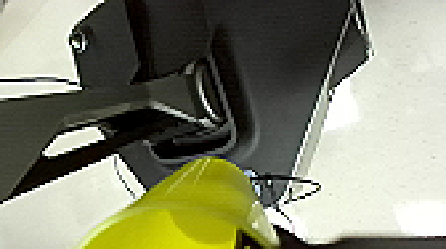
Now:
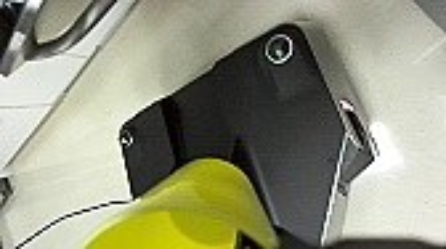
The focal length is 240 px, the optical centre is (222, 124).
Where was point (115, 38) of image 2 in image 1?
out of view
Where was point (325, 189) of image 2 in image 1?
[317, 80]
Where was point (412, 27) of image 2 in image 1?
out of view
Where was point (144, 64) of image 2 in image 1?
out of view
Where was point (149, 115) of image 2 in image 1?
[108, 8]
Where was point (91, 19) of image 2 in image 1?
out of view
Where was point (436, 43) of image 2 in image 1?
out of view
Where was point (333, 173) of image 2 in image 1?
[328, 61]
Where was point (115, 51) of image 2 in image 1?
out of view
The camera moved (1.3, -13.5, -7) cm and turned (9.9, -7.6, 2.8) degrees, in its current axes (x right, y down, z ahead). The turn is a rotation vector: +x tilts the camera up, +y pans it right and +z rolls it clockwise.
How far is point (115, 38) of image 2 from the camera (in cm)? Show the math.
Same point in image 1: out of view, so can't triangulate
Estimated depth ~ 116.1 cm
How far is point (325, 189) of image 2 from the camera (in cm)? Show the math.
Same point in image 1: (317, 80)
Lens distortion: small
Corrected for the turn = (317, 80) rotated by (-9.9, 7.6, -2.8) degrees = (352, 115)
Disparity in y = 115 - 189 = -74 px
Pixels from centre = 115 - 124 = -9 px
Depth = (focal length * move down - pixels from centre * move ahead) / disparity = (240 * (-13.5) - (-9) * (-7)) / (-74) = (-3240 - 63) / (-74) = -3303 / (-74) = 44.6 cm
